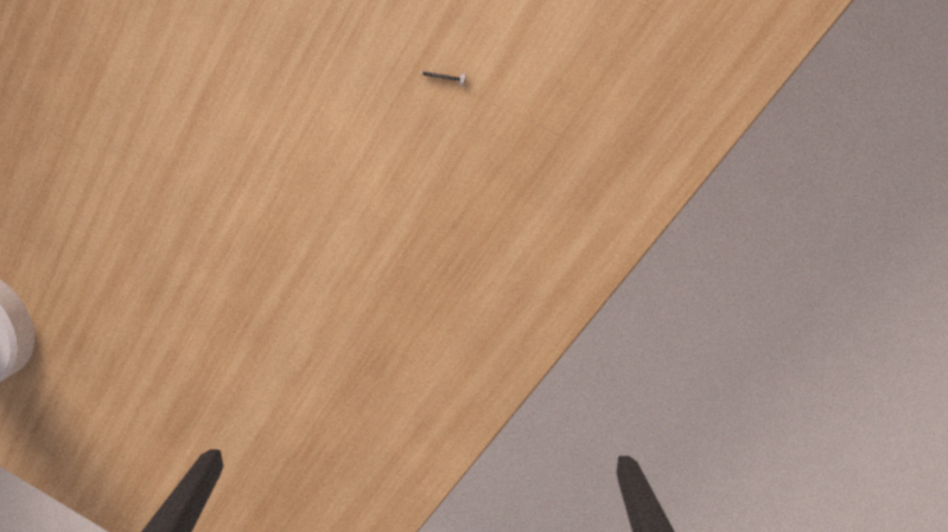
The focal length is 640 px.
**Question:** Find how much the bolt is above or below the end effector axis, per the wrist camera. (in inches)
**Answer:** 0.9 inches up

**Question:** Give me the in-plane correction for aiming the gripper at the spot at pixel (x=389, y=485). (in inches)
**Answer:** 1.9 inches to the left, 10.7 inches down

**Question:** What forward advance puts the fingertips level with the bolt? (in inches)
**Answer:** 11.9 inches

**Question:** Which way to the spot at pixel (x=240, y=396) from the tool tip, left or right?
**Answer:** left

